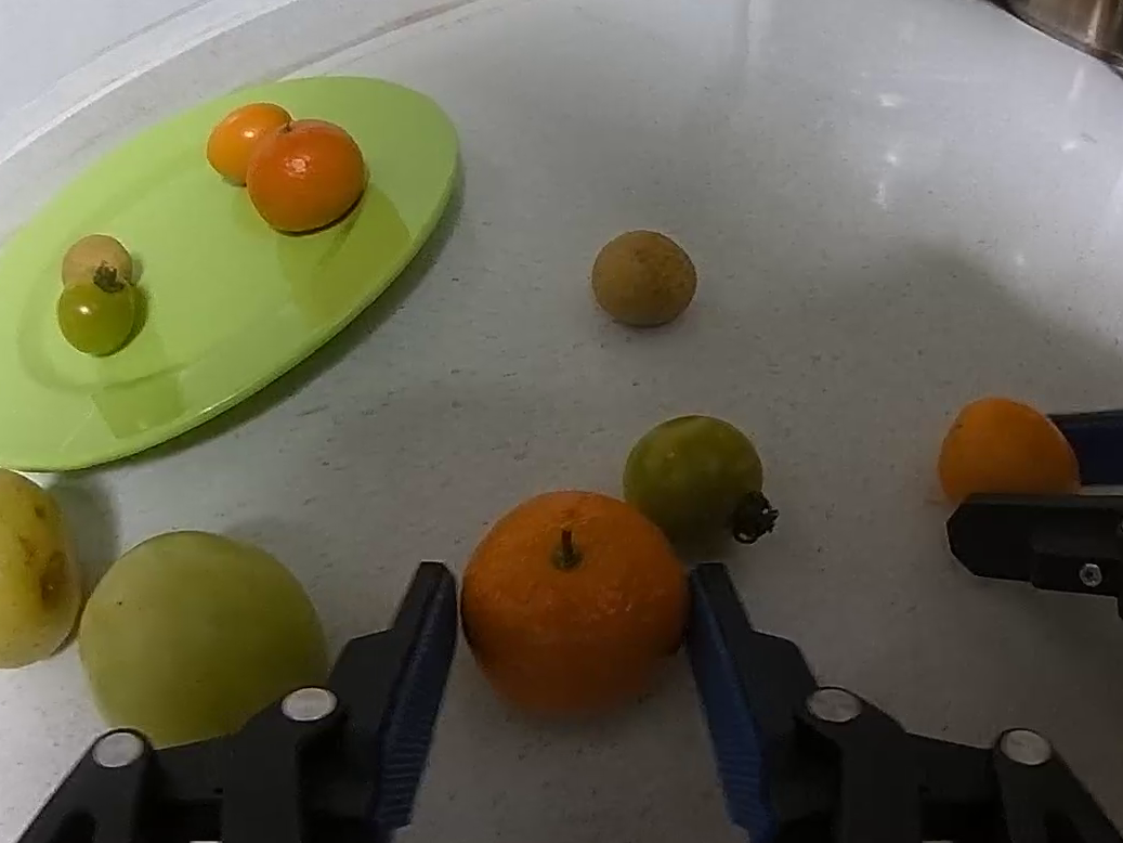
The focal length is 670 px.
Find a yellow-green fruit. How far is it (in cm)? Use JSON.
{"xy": [195, 631], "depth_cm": 9.3}
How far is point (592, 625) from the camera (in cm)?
9.9
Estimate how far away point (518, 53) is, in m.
0.317
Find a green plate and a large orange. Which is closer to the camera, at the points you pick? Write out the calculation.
Green plate: pixel (243, 298), depth ≈ 19.6 cm
Large orange: pixel (574, 592), depth ≈ 10.1 cm
Compare the depths: 10.1 < 19.6
Answer: large orange
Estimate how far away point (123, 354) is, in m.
0.184
